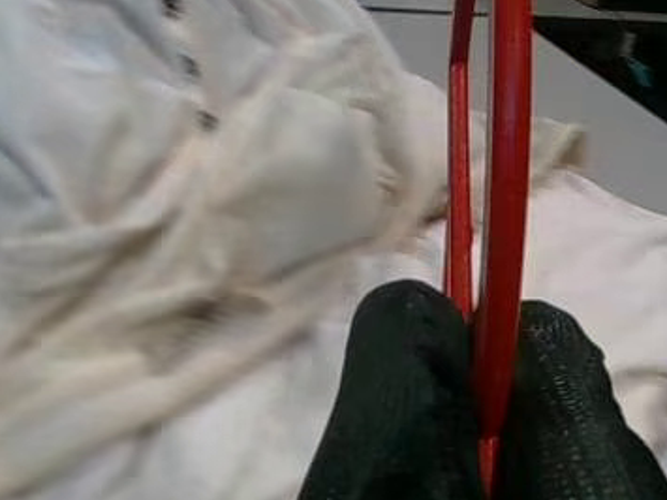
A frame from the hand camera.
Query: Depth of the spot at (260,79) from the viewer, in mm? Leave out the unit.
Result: 318
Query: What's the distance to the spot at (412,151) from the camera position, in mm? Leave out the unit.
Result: 300
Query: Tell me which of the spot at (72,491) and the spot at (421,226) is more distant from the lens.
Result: spot at (421,226)
